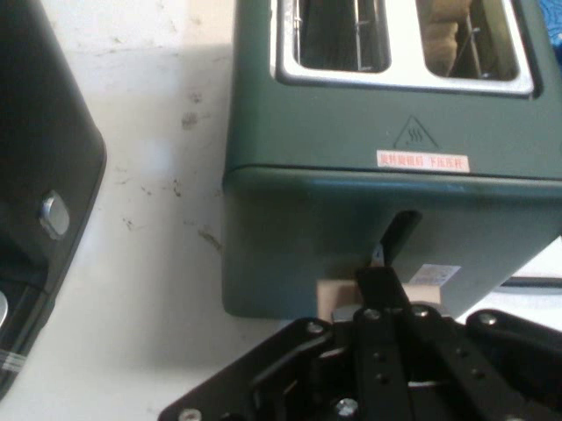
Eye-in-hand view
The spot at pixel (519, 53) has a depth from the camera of 20.1 centimetres.
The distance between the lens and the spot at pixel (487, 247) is 20.6 centimetres.
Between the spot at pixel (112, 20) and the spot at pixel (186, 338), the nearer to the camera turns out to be the spot at pixel (186, 338).
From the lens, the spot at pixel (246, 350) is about 29.6 centimetres away.
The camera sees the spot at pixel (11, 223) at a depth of 24.4 centimetres.
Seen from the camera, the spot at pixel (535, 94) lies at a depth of 19.6 centimetres.
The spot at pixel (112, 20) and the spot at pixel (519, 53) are 30.8 centimetres apart.
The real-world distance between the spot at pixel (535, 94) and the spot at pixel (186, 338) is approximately 21.0 centimetres.
